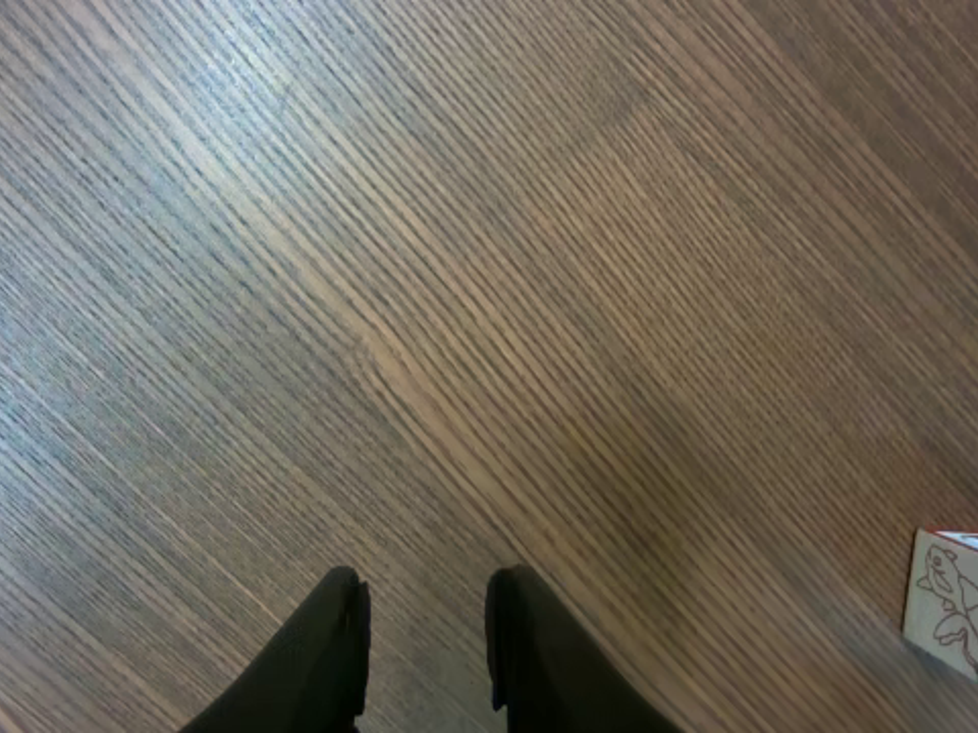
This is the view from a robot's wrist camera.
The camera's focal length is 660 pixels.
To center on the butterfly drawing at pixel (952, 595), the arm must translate right.
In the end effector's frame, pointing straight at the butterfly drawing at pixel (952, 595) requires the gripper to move down.
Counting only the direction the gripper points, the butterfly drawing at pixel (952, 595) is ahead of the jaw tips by 0.05 meters.
